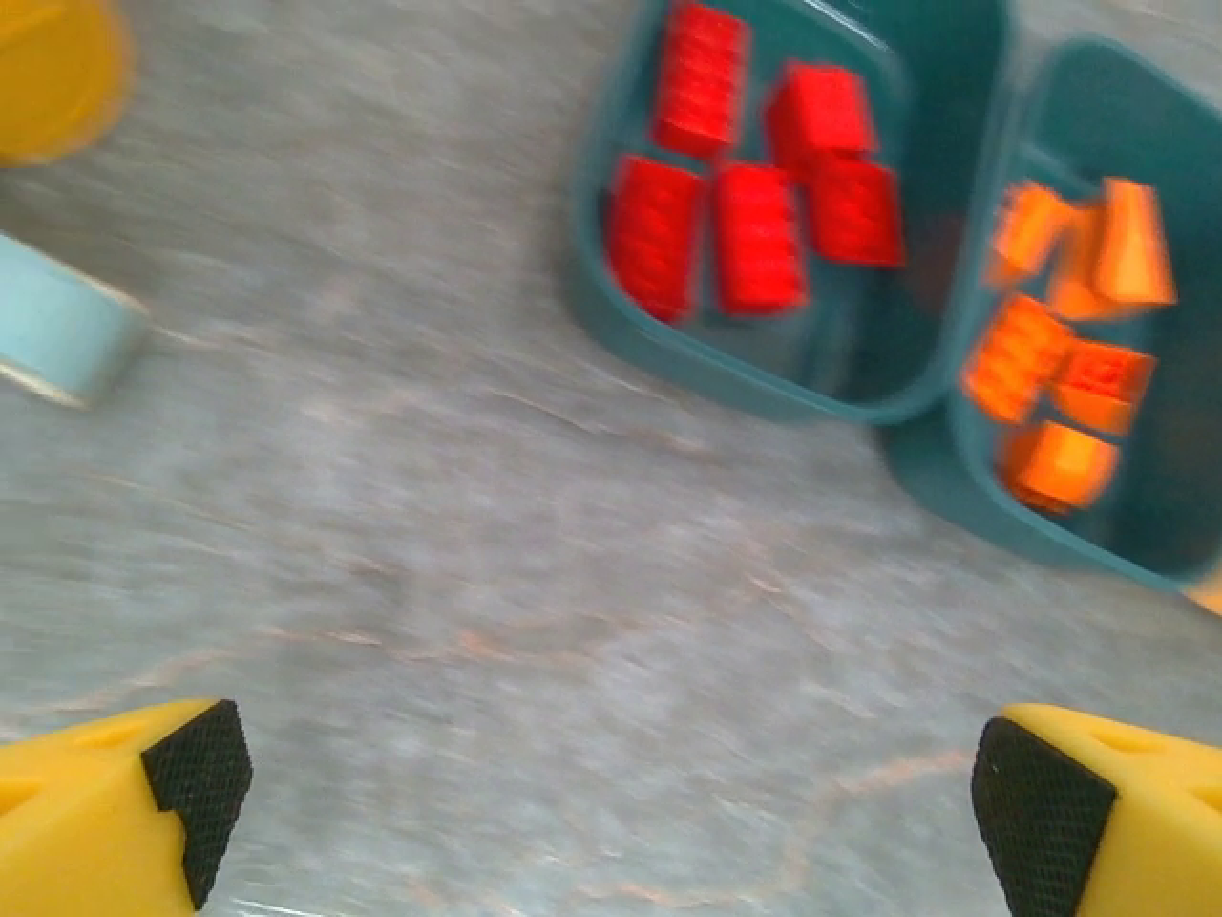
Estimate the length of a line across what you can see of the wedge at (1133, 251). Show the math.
Actual size ≈ 6.6 cm
Edges: (1133, 182), (1133, 306)
Size in the image = 306 - 182 = 124 px
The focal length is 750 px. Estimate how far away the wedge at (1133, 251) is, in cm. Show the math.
Depth = focal length * actual size / size in the image = 750 * 6.6 / 124 = 39.9 cm
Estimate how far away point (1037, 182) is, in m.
0.41
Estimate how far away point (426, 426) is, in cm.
29.7
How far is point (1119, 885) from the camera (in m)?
0.07
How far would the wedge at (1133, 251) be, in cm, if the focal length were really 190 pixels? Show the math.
Depth = focal length * actual size / size in the image = 190 * 6.6 / 124 = 10.1 cm
